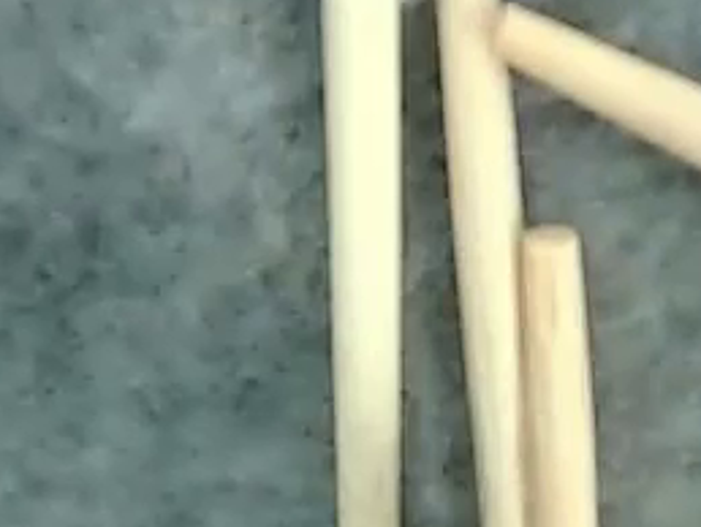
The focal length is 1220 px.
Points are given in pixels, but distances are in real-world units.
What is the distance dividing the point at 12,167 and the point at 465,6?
3.5 cm

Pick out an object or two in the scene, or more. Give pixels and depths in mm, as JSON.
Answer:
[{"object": "single chopstick", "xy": [362, 305], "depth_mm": 92}]

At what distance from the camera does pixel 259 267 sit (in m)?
0.10

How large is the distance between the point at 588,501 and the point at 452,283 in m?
0.02

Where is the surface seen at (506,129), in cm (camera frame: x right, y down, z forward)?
(1.1, -0.9, 8.8)

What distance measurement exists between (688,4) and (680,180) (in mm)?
12

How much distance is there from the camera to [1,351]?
9.9 centimetres

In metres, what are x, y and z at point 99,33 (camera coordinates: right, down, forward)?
(-0.017, -0.016, 0.089)

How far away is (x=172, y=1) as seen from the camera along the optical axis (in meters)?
0.09

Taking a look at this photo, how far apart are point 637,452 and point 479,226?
0.97 inches

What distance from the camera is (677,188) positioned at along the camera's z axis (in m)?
0.09

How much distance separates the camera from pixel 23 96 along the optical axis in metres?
0.09

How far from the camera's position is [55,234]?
0.10 meters

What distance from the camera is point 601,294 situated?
93 millimetres

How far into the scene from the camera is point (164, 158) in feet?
0.30
